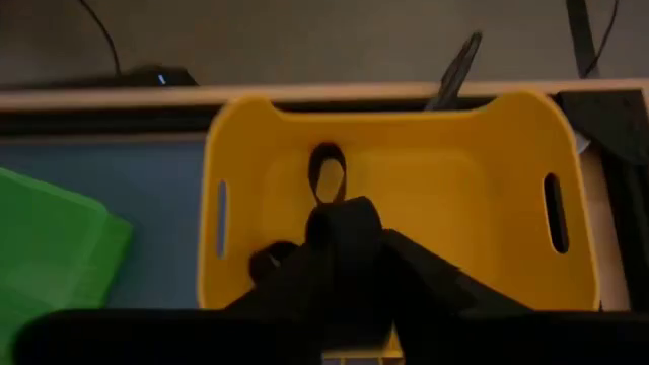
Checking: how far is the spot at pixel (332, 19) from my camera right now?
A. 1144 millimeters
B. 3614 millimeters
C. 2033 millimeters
A
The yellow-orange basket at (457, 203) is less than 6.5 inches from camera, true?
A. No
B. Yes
A
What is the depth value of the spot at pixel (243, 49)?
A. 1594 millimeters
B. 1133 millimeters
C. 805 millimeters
B
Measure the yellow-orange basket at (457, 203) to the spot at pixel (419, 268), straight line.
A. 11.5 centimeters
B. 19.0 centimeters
B
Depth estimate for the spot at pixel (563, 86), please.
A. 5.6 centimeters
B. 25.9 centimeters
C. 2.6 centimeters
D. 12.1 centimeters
B
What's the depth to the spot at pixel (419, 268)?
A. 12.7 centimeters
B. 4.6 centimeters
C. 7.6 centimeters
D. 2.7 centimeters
C
